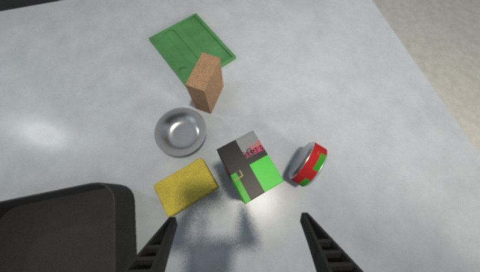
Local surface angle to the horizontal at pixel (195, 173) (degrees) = 0
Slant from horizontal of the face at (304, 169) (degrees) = 33
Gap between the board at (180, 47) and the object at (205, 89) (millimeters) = 15
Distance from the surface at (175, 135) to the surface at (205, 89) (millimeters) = 134
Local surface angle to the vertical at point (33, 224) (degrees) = 90
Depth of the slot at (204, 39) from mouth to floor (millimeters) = 6
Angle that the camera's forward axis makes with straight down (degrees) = 18
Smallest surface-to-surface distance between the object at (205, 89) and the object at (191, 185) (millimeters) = 109
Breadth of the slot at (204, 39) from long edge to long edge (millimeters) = 53
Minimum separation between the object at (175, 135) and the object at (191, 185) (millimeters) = 19
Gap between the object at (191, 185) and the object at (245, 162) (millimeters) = 27
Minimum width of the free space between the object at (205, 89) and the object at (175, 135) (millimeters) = 14
